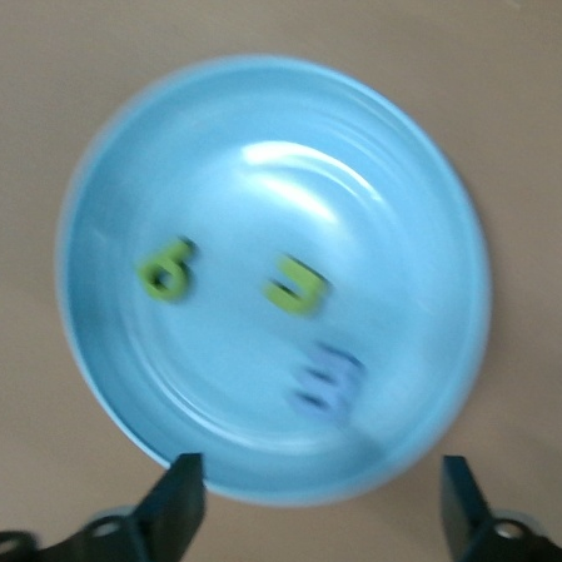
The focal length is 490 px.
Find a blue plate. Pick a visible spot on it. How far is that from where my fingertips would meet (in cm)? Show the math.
Where the fingertips would meet: pixel (321, 489), depth ≈ 16.4 cm
Blue plate: pixel (274, 275), depth ≈ 23.4 cm
Ahead = object depth - fingertip depth = 23.4 - 16.4 = 7.0 cm
Right of the fingertips ≈ -2.7 cm
Down from the fingertips ≈ -7.7 cm
Distance = √(ahead² + right² + down²) = √(7.0² + (-2.7)² + (-7.7)²) = 10.8 cm
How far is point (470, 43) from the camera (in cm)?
20.8
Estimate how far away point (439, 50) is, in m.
0.21
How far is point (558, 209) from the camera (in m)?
0.21
